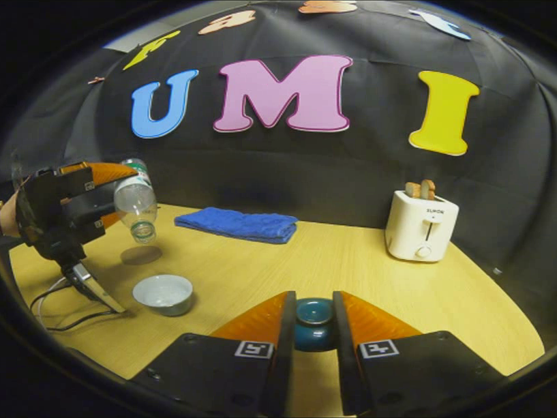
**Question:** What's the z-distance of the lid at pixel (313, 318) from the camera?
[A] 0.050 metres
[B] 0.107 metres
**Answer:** B

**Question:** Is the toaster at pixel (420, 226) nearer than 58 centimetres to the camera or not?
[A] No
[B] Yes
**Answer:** B

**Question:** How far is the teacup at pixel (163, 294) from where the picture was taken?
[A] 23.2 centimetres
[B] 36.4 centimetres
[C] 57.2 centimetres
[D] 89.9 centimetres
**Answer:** A

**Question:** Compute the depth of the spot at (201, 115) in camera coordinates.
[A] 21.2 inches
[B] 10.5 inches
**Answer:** A

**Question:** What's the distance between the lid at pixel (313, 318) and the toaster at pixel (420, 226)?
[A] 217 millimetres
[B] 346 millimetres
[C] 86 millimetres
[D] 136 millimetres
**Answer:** B

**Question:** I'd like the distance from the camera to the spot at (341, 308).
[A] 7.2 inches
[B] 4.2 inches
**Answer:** B

